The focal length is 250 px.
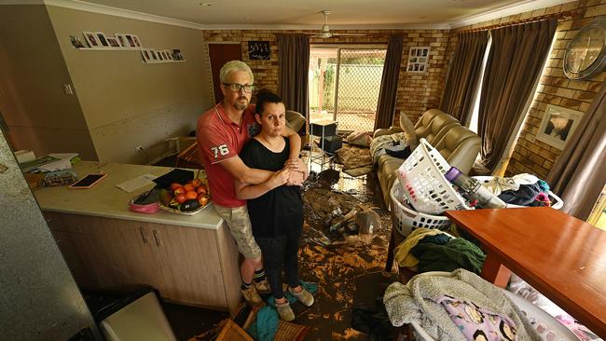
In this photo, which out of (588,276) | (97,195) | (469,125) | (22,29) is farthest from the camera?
(469,125)

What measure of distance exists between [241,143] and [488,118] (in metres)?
3.11

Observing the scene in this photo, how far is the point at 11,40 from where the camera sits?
2.76m

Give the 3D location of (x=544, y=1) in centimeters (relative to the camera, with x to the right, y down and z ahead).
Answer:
(233, -164, 245)

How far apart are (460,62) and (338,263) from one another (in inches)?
148

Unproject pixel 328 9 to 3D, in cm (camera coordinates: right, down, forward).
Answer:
(33, -207, 324)

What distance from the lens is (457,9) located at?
3207 millimetres

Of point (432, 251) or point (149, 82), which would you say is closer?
point (432, 251)

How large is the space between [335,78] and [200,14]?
277cm

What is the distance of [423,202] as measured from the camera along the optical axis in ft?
5.02

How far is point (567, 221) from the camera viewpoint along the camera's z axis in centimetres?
93

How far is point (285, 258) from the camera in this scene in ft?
5.31

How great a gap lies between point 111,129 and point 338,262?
11.1ft

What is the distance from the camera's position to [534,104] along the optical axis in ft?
8.17

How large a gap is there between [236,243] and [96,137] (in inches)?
111

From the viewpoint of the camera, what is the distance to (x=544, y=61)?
7.77 feet

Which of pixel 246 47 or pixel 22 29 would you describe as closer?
pixel 22 29

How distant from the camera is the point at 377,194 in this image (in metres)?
3.30

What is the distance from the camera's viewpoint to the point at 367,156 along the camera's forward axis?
4.54 metres

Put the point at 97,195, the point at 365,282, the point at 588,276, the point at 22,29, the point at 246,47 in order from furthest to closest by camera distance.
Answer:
the point at 246,47
the point at 22,29
the point at 365,282
the point at 97,195
the point at 588,276

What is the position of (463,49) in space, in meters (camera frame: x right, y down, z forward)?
(2.48, -1.86, 3.90)

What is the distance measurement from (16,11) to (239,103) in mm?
3319

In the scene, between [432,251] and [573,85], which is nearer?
[432,251]
